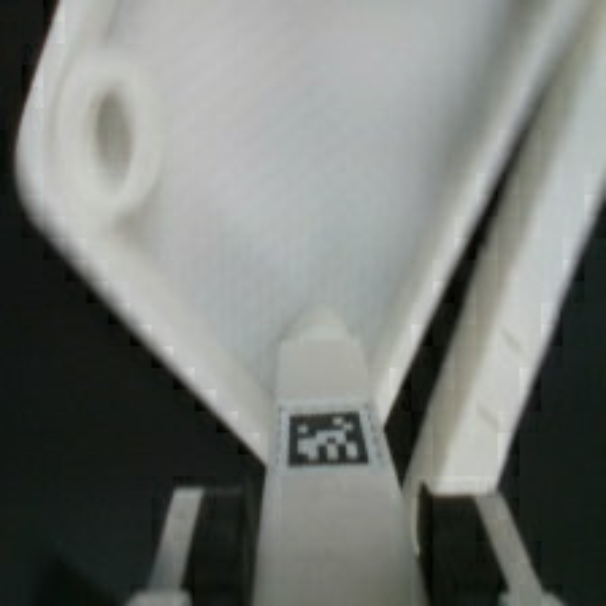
Operator: In this image, is point x=455, y=136 over 500 millimeters away from the camera? True or false?
Robot: False.
Operator: In this image, is point x=123, y=285 over 90 millimeters away from the camera? True or false?
Robot: True.
Operator: In this image, is point x=104, y=336 over 400 millimeters away from the camera? True or false?
Robot: False.
Operator: In this image, is point x=534, y=461 over 120 millimeters away from the camera? True or false?
Robot: True.
Operator: In this image, is point x=415, y=190 over 90 millimeters away from the camera? True or false?
Robot: True.
Operator: In this image, is point x=439, y=177 over 440 millimeters away from the camera? True or false?
Robot: False.
